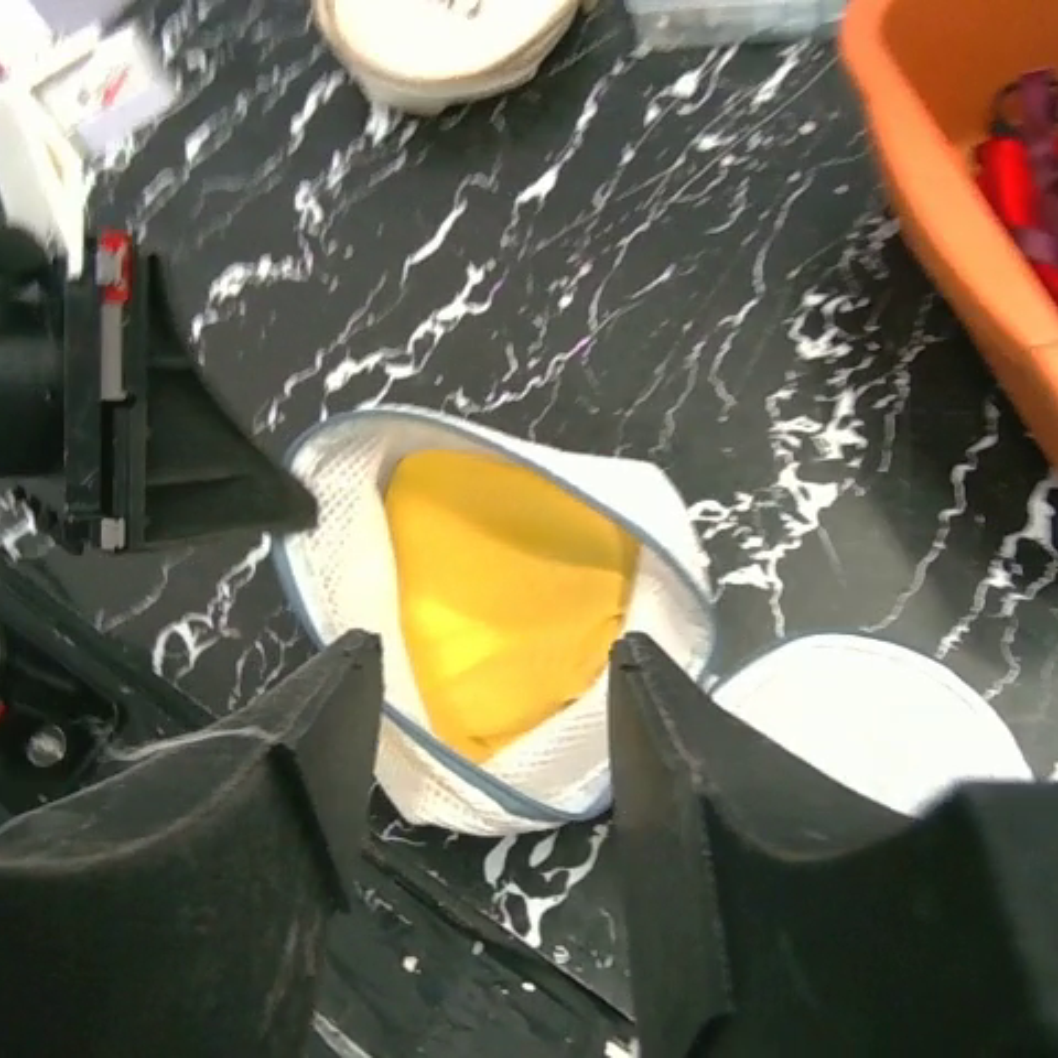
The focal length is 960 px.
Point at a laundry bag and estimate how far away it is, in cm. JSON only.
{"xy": [501, 549], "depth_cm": 37.5}
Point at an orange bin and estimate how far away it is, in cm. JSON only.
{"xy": [937, 54], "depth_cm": 45.0}
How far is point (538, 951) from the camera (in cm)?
39.9
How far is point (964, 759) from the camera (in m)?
0.381
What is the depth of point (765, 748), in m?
0.094
